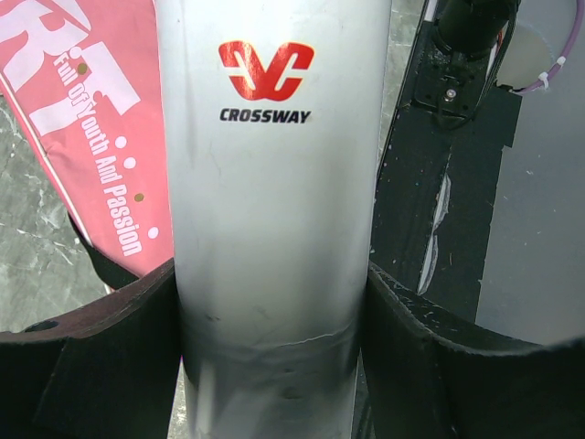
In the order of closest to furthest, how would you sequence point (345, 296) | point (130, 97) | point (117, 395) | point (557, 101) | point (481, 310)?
point (117, 395) < point (345, 296) < point (481, 310) < point (130, 97) < point (557, 101)

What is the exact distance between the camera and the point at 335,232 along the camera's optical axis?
9.3cm

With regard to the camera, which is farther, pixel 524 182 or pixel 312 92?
pixel 524 182

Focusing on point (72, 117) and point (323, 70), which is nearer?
point (323, 70)

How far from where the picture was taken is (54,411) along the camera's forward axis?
0.061 metres

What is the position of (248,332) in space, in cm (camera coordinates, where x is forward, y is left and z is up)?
(9.6, 1.2, -3.0)

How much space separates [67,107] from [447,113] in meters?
0.385

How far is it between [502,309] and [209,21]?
34.4 centimetres

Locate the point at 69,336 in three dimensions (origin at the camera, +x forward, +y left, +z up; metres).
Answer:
(0.067, 0.042, -0.022)

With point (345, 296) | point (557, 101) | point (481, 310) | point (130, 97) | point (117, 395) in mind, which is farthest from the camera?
point (557, 101)

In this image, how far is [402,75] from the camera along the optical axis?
394mm

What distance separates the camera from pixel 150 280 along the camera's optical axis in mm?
111

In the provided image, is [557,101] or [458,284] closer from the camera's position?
[458,284]

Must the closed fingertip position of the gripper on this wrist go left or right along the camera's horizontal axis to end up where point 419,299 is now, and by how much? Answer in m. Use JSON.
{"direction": "right", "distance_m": 0.041}

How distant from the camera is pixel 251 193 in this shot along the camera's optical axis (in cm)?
8.5

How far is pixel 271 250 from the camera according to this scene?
0.292ft

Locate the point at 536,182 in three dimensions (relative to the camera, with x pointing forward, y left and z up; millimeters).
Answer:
(356, -246, 40)

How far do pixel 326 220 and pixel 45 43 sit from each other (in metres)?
0.413

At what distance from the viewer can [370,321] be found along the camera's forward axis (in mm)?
114

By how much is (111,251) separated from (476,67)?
411 mm

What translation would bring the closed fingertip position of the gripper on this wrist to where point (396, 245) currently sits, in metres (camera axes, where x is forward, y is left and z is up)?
(0.188, -0.105, -0.005)

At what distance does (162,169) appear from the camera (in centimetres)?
32.7

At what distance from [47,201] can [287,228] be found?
0.354m

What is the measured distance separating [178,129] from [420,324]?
0.241ft

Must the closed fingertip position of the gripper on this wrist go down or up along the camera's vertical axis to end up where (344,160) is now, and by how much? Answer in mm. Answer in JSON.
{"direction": "up", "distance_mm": 33}

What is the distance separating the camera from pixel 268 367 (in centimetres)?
10.0

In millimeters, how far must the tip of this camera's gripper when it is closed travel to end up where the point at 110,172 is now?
248
